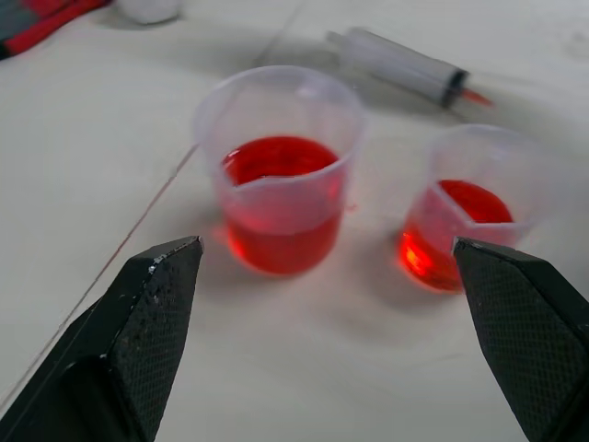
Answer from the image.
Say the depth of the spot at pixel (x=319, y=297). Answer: 24.3 cm
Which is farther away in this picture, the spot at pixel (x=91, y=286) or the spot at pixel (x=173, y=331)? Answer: the spot at pixel (x=91, y=286)
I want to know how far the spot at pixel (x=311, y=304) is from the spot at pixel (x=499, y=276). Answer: 16.9 cm
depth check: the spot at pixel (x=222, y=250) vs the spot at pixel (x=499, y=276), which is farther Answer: the spot at pixel (x=222, y=250)
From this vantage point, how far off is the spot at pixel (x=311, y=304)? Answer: 24.0 cm
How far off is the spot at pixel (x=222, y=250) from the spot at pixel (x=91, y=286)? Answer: 9.1 cm
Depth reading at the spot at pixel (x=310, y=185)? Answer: 18.0 cm
